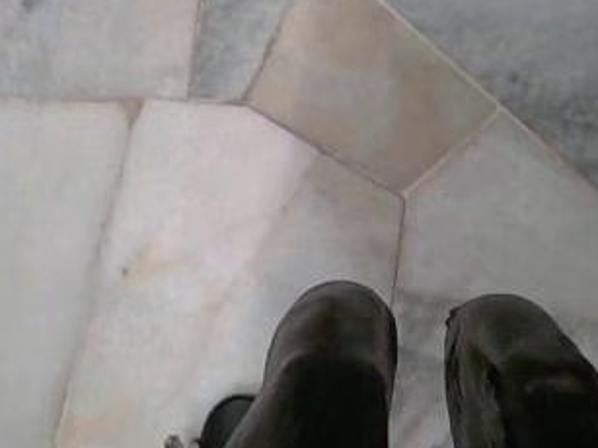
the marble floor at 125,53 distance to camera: 0.667 meters.
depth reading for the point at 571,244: 0.650 meters.
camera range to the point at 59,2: 0.671 meters.
